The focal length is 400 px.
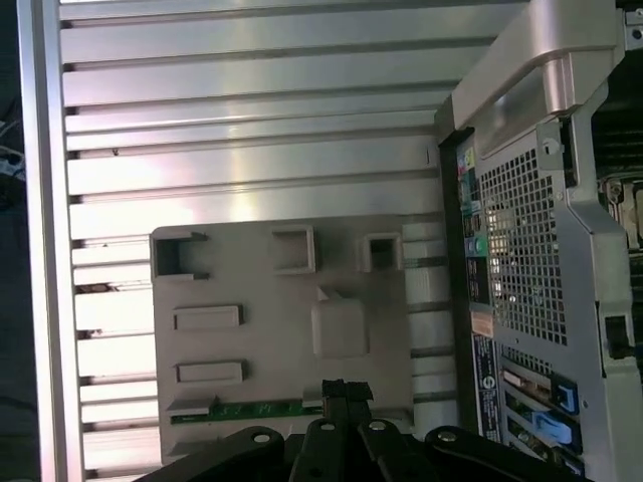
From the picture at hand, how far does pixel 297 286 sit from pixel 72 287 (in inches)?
7.76

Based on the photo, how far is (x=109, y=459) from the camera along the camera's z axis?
0.339 meters

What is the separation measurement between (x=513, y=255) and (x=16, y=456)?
1.430 m

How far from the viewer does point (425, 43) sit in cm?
35.8

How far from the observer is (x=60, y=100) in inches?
13.73

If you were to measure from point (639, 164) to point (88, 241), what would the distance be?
48.4cm

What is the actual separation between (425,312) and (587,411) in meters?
0.161

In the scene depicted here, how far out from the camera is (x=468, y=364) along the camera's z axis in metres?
0.333

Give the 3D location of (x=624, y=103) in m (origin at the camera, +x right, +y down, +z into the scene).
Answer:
(0.259, -0.122, 0.335)

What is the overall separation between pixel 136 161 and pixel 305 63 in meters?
0.174

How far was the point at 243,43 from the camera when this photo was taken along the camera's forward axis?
354mm

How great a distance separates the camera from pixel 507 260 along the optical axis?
269 mm

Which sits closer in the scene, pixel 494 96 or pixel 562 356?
pixel 562 356

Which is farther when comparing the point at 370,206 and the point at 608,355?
the point at 370,206

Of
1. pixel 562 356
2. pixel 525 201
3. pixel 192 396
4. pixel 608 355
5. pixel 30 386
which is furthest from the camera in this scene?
pixel 30 386

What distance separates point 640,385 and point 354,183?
0.784 feet

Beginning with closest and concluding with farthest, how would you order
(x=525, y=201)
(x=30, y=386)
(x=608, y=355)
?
(x=608, y=355) → (x=525, y=201) → (x=30, y=386)

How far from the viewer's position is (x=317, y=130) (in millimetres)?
353

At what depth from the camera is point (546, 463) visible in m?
0.095

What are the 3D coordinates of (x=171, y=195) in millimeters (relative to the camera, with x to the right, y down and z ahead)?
(-130, -45, 349)

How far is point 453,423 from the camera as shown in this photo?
1.138 feet

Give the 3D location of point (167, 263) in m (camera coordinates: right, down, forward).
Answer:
(-0.122, 0.013, 0.319)

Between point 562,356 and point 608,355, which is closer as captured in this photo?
point 608,355
